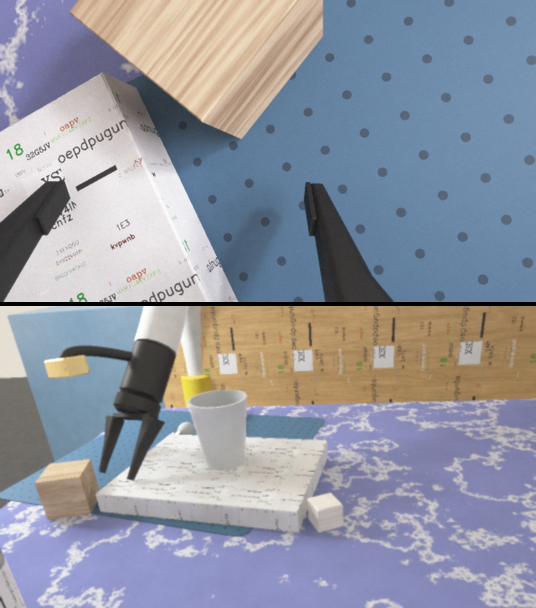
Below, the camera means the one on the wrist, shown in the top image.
Prompt: How far is the surface at (x=352, y=10) from me, looking through this camera? Round it.
Response: around 15 centimeters

Prompt: How far into the scene is the block at (x=210, y=49), counting from the camera? Round it.
Response: around 11 centimeters

Prompt: what is distance of the surface at (x=150, y=142) to the camera
Round it.
Response: around 15 centimeters

Prompt: Tell me the distance between the camera and the surface at (x=469, y=60). Round it.
Response: around 15 centimeters

